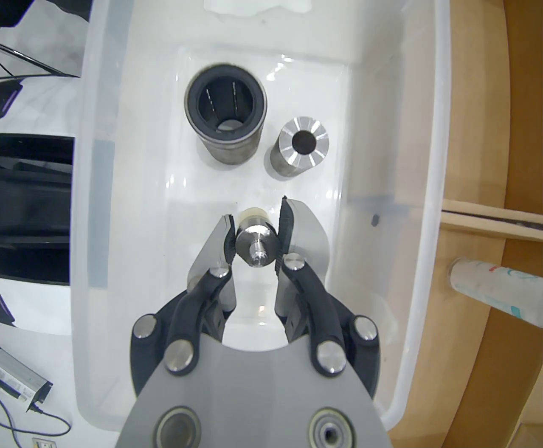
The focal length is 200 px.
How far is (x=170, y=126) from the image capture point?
18.1 centimetres

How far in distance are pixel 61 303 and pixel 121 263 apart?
0.39 m

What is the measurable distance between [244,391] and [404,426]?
34.4cm

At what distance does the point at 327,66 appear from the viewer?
0.19 metres

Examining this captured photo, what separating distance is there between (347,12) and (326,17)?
0.051 ft

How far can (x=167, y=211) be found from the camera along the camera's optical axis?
190mm

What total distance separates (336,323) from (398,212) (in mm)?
100

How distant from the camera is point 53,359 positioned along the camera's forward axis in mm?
497

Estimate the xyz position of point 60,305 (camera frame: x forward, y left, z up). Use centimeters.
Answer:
(39.9, 45.3, -17.6)

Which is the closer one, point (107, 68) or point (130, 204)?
point (107, 68)

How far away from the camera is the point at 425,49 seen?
0.11 metres

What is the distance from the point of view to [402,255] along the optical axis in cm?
12.9

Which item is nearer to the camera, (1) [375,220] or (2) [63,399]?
(1) [375,220]

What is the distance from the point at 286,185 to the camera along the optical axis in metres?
0.20

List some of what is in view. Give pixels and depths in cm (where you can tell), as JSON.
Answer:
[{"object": "bottle", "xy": [495, 291]}, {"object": "dark linear bushing", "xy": [225, 123], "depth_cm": 18.4}, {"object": "silver slotted collet", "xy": [299, 147], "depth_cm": 15.1}, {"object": "clear plastic bin", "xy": [427, 213]}, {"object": "small metal pin", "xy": [254, 247]}]

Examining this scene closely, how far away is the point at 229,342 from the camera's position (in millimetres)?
213

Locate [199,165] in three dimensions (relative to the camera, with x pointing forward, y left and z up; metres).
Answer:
(0.189, 0.070, 0.055)

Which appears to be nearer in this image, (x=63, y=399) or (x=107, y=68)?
(x=107, y=68)
